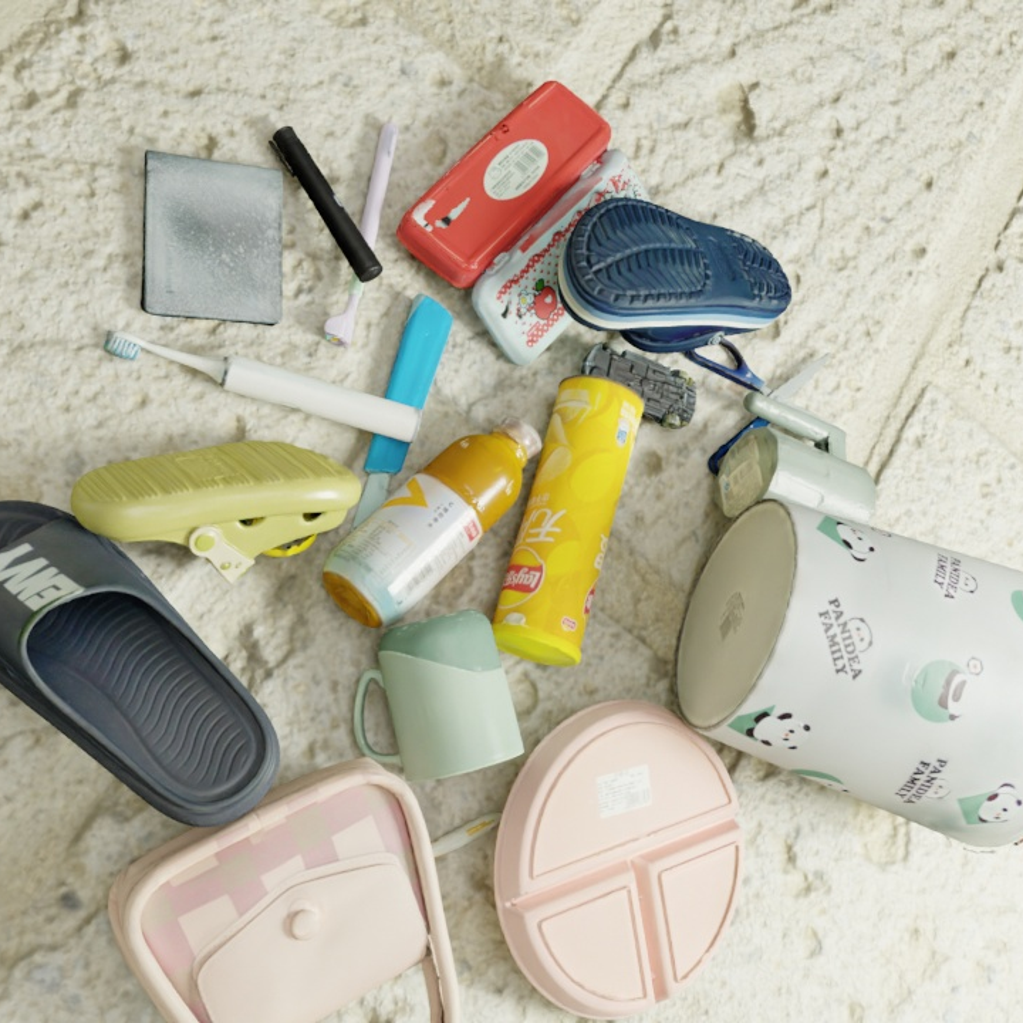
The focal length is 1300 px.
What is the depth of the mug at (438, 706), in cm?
90.9
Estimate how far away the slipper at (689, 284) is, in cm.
105.1
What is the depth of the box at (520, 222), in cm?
103.0
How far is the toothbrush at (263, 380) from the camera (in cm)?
91.6
